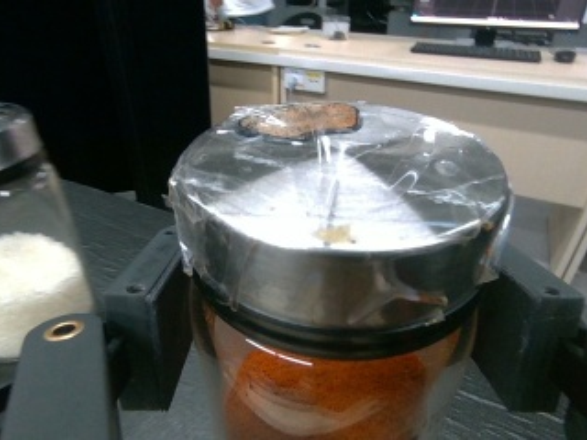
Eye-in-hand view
The orange jar @ 340,365 — depth? Use mm.
67 millimeters
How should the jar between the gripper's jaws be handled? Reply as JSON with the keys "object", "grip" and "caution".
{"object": "glass jar with a metal lid", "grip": "hold it firmly but gently from both sides and keep it upright", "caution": "avoid squeezing too hard or dropping it, since glass can break and the powder could spill"}
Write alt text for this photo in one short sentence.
A robot gripper's dark jaws sit on either side of a glass jar of orange-red powder with a metal lid.
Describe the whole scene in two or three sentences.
A glass jar of orange-red powder stands between two dark gripper jaws, its shiny metal lid covered in clear wrap or tape with a brown patch on top. Part of another jar, holding something white, is visible at the left. In the background is a light-coloured desk with a monitor, a keyboard and a mouse.
